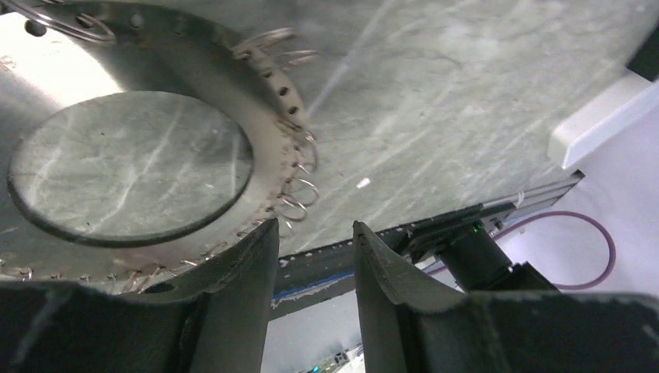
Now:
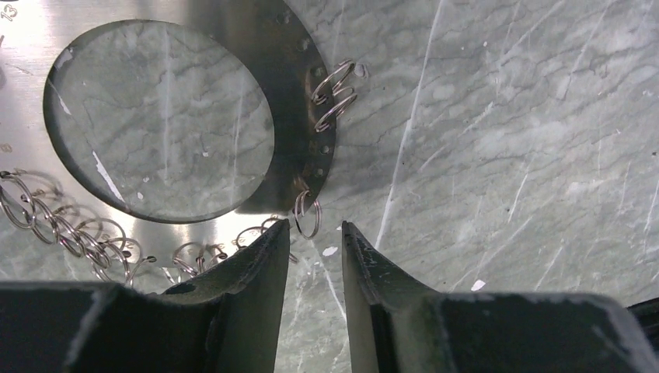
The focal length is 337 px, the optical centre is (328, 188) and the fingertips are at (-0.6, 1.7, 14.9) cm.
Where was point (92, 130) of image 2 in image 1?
out of view
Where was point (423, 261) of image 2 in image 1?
[336, 147]
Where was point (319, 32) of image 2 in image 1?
out of view
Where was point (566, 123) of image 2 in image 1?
[500, 45]
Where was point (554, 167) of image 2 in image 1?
[469, 85]
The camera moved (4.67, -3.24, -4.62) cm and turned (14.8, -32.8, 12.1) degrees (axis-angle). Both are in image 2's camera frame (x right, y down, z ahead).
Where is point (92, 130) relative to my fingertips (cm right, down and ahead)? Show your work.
Match in image 1: out of view, so can't triangulate
Depth ≈ 13.4 cm
Right of the camera = (x - centre x) * depth / focal length = (92 - 328) * 13.4 / 337 = -9.4 cm
Down from the camera = (y - centre y) * depth / focal length = (130 - 188) * 13.4 / 337 = -2.3 cm
From the fingertips = (right, down, depth) - fingertips = (-9.4, -2.3, 13.4) - (-0.6, 1.7, 14.9) = (-8.8, -4.0, -1.5) cm
Would closing now pinch that exact spot? no
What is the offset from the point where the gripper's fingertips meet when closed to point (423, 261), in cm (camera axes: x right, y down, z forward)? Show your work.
Match in image 1: (336, 147)
Lens distortion: small
Without the rotation = (336, 147) rotated by (-14.8, 32.8, -12.1) degrees = (555, 212)
Disparity in x = 555 - 423 = 132 px
Pixels from centre = 555 - 328 = 227 px
Depth = (focal length * move right - pixels from centre * move ahead) / disparity = (337 * 4.67 - 227 * (-4.62)) / 132 = (1573.79 - (-1048.74)) / 132 = 2622.53 / 132 = 19.9 cm
Right of the camera = (x - centre x) * depth / focal length = (423 - 328) * 19.9 / 337 = 5.6 cm
Down from the camera = (y - centre y) * depth / focal length = (261 - 188) * 19.9 / 337 = 4.3 cm
From the fingertips = (right, down, depth) - fingertips = (5.6, 4.3, 19.9) - (-0.6, 1.7, 14.9) = (6.2, 2.6, 5.0) cm
Would closing now pinch that exact spot? no
